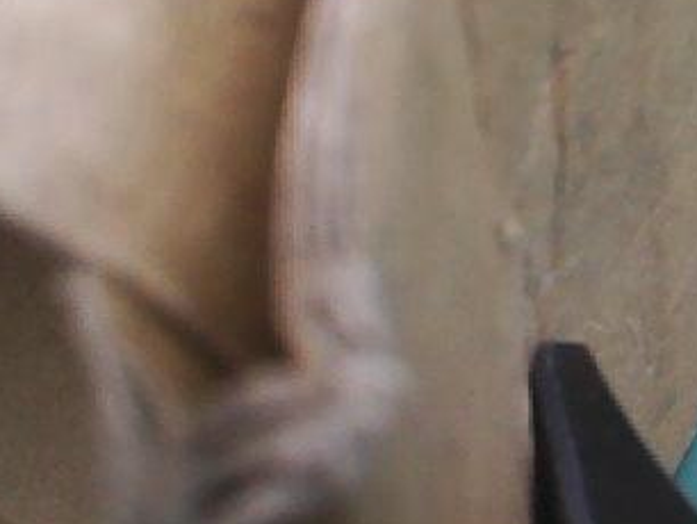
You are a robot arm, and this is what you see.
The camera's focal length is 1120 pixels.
the spot at pixel [568, 429] depth (centimeters) = 10
the spot at pixel [550, 424] distance from lens (centimeters) = 10
range the spot at pixel [657, 465] to the spot at pixel [550, 424] (centimeters) = 1
camera distance the spot at pixel [682, 468] minus the spot at pixel [657, 465] (centimeters) = 11
